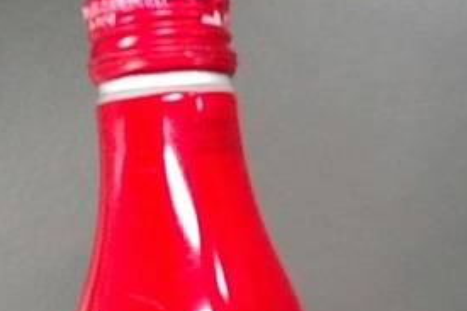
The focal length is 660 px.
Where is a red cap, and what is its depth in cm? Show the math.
Pixel: (158, 26)
Edges: (88, 32), (230, 21)
Apparent size = √((230 − 88)² + (32 − 21)²) = 142 px
Actual size ≈ 2.5 cm
Depth = focal length × actual size / apparent size = 660 × 2.5 / 142 = 11.6 cm
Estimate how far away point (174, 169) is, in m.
0.11
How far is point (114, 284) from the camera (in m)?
0.11
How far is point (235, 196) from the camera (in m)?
0.11
